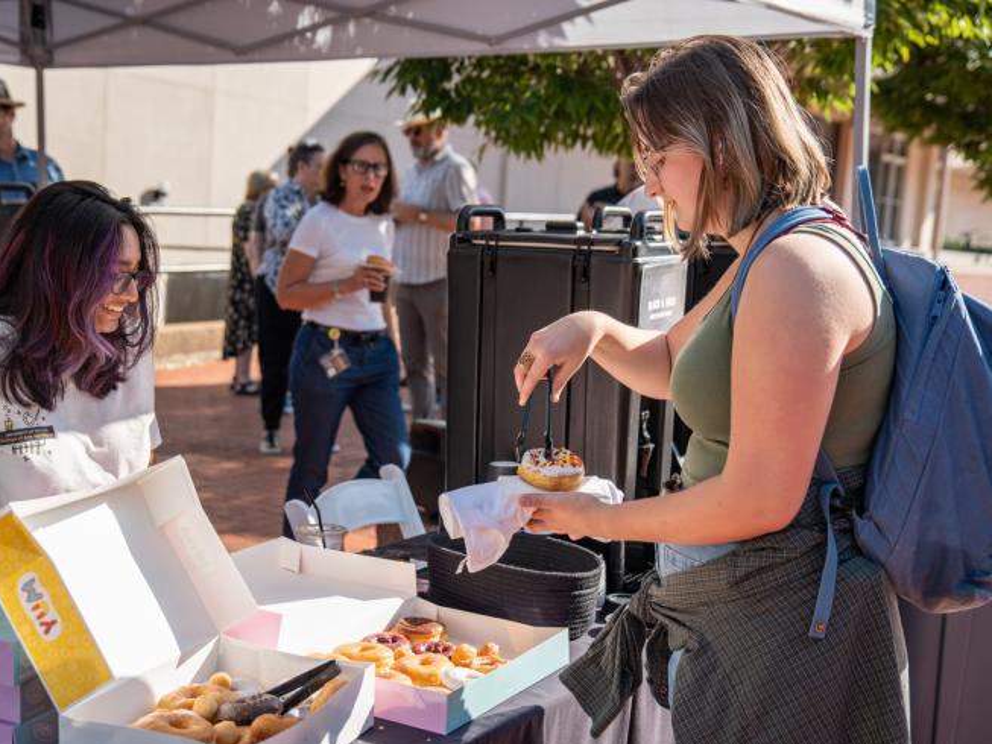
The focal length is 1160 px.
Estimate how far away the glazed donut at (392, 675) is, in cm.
187.1
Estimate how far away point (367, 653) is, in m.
1.988
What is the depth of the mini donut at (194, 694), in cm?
170.9
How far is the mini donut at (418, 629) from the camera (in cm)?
213.3
